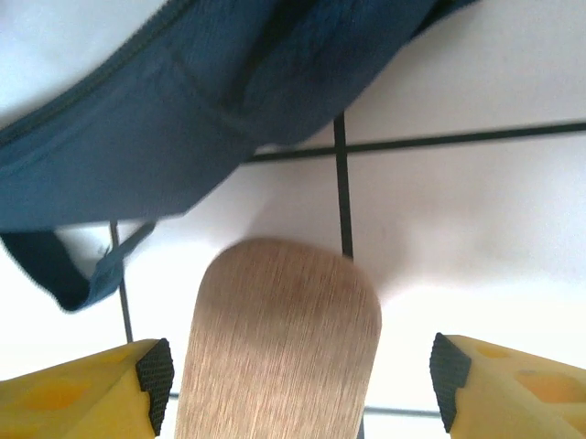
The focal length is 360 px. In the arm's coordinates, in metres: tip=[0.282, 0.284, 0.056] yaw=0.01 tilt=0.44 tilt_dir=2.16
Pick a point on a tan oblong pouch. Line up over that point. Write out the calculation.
Tan oblong pouch: pixel (279, 338)
Spot straight below the gripper: (316, 327)
Error right in the image ≈ -0.012 m
Error up in the image ≈ -0.005 m
Image right, in the arm's axes = (cos(yaw), sin(yaw)) = (cos(0.01), sin(0.01)) = (1.000, 0.010)
Image up, in the arm's axes = (-sin(yaw), cos(yaw)) = (-0.010, 1.000)
Move = error right × image right + error up × image up = -0.012 × (1.000, 0.010) + (-0.005) × (-0.010, 1.000) = (-0.012, -0.005) m
New position = tip + move = (0.282, 0.284) + (-0.012, -0.005) = (0.270, 0.279) m
Distance to move = √((-0.012)² + (-0.005)²) = 0.013 m
Lined up already (within 0.02 m)? 0.013 < 0.02, so yes
